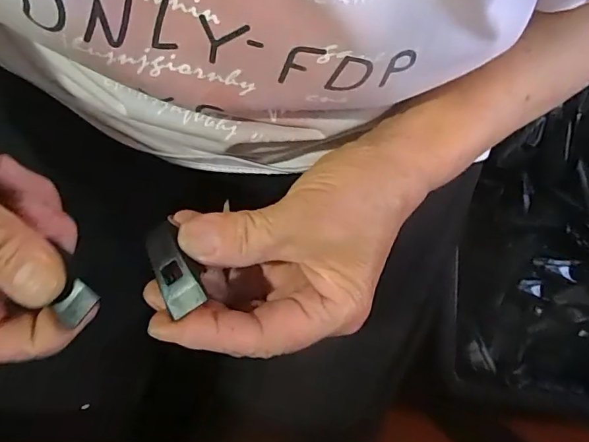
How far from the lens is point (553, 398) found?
1.706 feet

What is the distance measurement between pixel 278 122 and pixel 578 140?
1.353ft

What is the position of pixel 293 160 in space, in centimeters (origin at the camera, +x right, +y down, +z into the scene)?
(-0.1, -4.1, 31.4)

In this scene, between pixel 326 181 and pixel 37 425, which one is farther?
pixel 37 425

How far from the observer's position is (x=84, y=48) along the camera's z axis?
20.5 cm

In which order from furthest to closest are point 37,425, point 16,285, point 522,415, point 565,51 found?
1. point 522,415
2. point 37,425
3. point 565,51
4. point 16,285

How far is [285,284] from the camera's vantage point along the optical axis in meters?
0.235

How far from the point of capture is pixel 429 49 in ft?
0.673

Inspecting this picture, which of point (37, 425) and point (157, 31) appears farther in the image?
point (37, 425)

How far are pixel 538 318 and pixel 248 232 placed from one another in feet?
1.454

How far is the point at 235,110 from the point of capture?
0.788 feet

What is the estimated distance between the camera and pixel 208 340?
19.6 centimetres

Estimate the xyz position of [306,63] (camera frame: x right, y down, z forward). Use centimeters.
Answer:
(0.5, -6.9, 20.3)

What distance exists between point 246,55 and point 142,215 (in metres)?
0.214

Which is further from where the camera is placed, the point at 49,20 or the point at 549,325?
the point at 549,325

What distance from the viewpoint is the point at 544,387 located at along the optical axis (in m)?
0.520

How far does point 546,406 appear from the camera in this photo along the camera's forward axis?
1.701 feet

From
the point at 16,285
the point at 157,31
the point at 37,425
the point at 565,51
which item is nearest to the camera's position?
the point at 16,285

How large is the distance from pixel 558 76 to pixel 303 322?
20.0cm

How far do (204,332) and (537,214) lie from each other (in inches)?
18.17

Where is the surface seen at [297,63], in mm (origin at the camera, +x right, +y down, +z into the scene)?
(1, -69, 204)

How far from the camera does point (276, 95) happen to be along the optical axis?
8.86 inches

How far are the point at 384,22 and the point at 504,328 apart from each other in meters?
0.438
